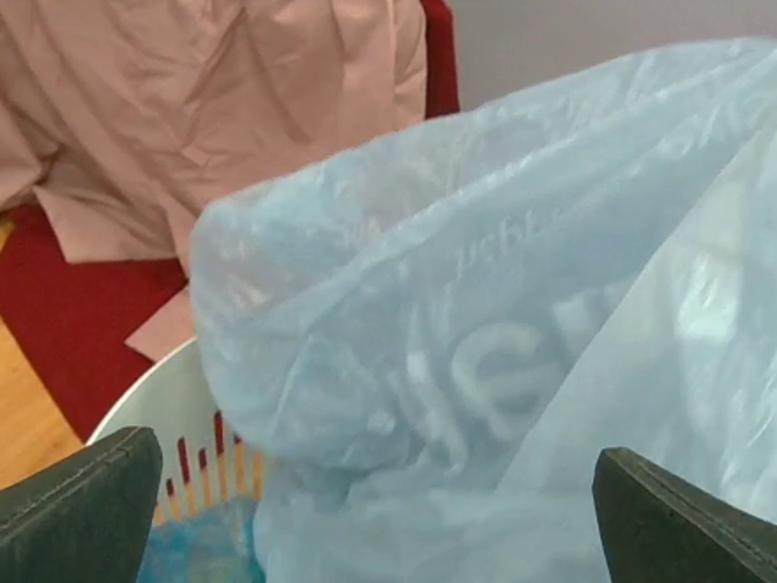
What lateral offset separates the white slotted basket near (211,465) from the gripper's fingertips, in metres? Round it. 0.10 m left
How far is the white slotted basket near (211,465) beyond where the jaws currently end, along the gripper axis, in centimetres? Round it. roughly 16 cm
